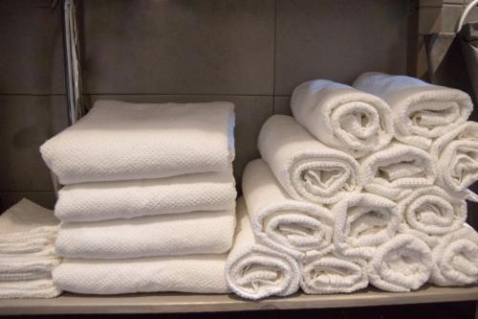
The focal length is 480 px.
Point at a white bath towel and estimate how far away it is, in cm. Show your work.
Position in the image: (143, 143)
Opposite edges: (42, 154), (231, 131)
Size in pixels = sqrt((231 - 42)^2 + (154 - 131)^2) = 190 px
Physical size ≈ 36.0 cm
Depth = focal length * physical size / size in pixels = 480 * 36.0 / 190 = 90.9 cm
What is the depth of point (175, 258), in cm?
93.5
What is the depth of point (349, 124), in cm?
90.0
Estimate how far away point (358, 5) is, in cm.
122.0
